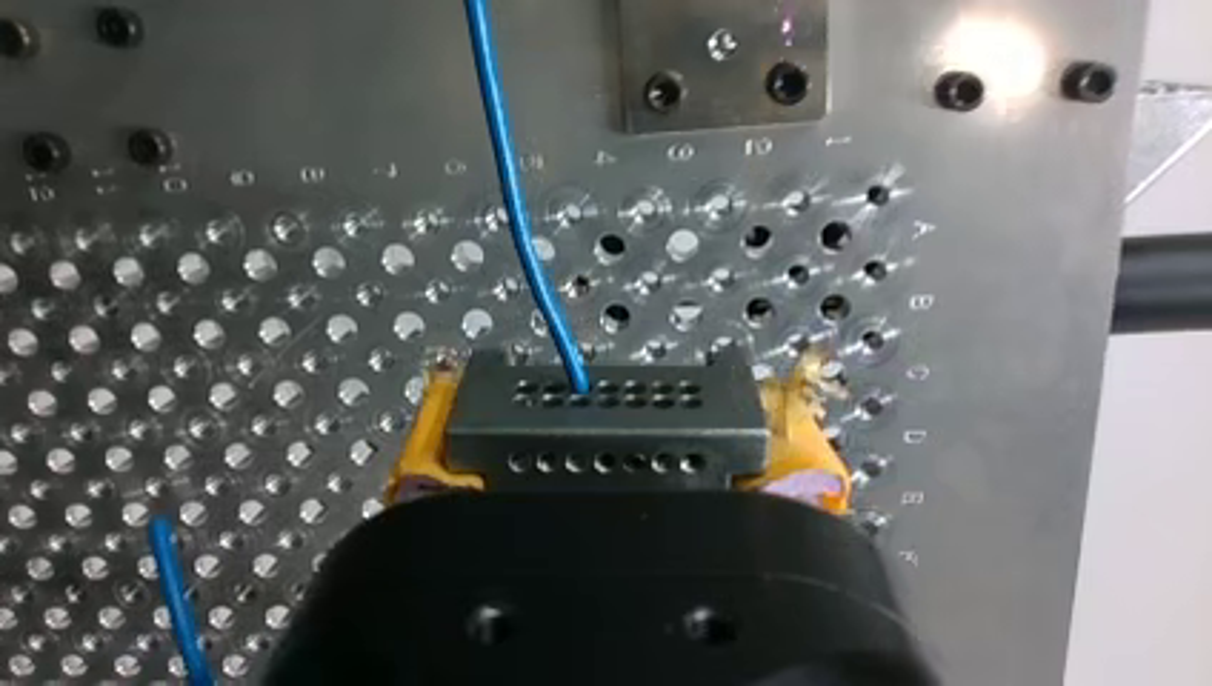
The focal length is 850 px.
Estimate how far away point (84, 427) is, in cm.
27.1
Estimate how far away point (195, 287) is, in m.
0.249
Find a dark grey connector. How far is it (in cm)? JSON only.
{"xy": [601, 390], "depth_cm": 12.2}
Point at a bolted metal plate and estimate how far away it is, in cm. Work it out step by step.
Pixel: (724, 67)
Edges: (621, 67), (824, 67)
Size in the image = 824 - 621 = 203 px
Actual size ≈ 5.0 cm
Depth = focal length · actual size / size in the image = 850 · 5.0 / 203 = 20.9 cm
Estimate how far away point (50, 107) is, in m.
0.234
